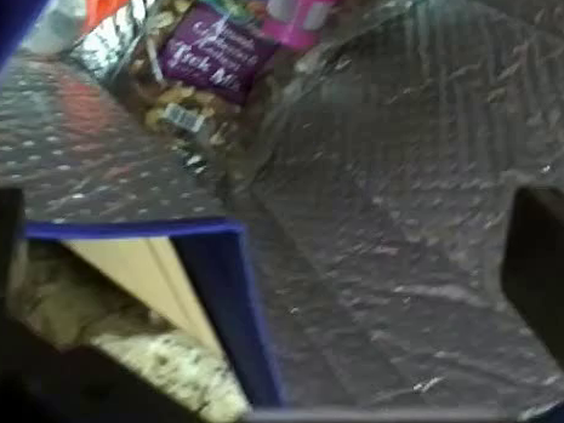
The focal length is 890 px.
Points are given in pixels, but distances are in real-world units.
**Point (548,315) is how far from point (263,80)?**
Approximately 49.0 cm

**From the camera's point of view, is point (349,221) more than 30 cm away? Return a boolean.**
True

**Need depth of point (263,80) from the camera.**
Approximately 63.5 cm

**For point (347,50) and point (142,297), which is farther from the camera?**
Point (347,50)

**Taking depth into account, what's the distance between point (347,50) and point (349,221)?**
Approximately 14.8 cm

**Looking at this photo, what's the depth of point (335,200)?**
Approximately 56.0 cm

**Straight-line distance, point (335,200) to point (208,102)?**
Approximately 12.4 cm

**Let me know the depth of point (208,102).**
Approximately 62.2 cm

